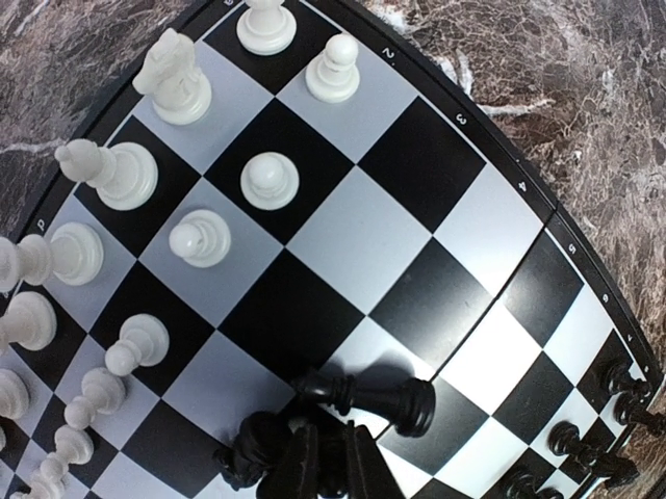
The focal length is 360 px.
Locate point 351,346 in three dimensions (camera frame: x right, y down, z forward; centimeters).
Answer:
(0.8, 2.9, 10.5)

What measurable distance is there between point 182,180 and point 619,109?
8.04 inches

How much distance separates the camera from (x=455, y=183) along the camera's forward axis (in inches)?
4.17

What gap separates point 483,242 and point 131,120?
4.63 inches

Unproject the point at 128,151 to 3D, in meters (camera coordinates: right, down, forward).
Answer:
(-0.054, -0.028, 0.087)

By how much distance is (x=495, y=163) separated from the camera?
0.352ft

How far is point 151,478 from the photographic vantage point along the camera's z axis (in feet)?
0.331

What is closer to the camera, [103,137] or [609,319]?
[103,137]

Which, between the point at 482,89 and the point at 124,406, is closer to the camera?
the point at 124,406

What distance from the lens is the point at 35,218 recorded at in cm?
9.2

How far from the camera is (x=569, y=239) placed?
0.368 ft

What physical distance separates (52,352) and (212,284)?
0.066 meters

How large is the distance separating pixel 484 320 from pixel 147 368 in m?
0.110

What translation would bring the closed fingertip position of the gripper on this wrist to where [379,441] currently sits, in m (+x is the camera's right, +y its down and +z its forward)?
(0.016, 0.010, 0.016)

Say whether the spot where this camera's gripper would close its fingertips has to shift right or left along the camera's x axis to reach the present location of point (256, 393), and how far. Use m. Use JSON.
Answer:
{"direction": "left", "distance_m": 0.023}

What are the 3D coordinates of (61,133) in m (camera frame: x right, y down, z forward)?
(-0.100, -0.045, 0.106)

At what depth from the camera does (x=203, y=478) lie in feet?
0.337

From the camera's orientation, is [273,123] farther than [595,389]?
No

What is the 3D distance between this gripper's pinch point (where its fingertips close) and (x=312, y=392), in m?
0.015

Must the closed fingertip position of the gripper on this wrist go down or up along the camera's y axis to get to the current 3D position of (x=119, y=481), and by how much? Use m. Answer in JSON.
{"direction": "down", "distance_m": 0.033}

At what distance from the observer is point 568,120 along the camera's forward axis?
0.417ft

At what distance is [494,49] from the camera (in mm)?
122

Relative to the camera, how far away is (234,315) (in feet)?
0.330

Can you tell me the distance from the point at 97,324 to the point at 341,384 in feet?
0.257

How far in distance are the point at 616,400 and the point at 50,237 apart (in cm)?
24.5
